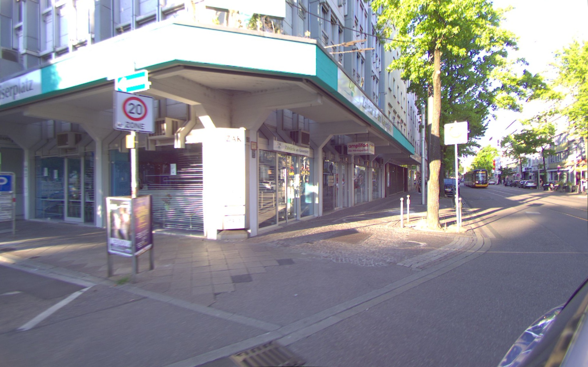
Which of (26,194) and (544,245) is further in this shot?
(26,194)

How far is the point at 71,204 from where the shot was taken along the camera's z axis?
13.0 m

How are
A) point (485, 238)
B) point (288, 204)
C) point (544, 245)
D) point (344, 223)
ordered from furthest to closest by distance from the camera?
point (288, 204), point (344, 223), point (485, 238), point (544, 245)

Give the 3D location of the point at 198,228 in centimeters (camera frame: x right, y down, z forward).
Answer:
(-256, 131, 854)

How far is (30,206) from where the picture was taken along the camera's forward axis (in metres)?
11.7

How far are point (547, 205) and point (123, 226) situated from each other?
2121 centimetres

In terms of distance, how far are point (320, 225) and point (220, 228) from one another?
3254mm

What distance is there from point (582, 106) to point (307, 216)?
1629 inches

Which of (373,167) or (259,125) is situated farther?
(373,167)

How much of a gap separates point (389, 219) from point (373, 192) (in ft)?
43.2

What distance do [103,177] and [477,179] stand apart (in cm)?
6135

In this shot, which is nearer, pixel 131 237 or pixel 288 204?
pixel 131 237

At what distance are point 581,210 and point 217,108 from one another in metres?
16.9

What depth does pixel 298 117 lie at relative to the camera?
11105 millimetres

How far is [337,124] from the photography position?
1146 centimetres

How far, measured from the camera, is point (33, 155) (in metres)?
11.8

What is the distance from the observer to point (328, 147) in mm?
14133

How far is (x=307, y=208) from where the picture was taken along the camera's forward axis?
12.0 meters

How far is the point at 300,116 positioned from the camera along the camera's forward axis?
11.7 meters

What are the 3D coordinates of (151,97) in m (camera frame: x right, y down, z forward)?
(-2.33, -1.34, 5.11)

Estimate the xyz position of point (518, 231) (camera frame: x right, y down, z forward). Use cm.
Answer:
(669, 145, 891)

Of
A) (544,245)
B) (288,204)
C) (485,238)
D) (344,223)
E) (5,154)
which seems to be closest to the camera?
(544,245)

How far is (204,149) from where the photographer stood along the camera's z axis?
757 centimetres
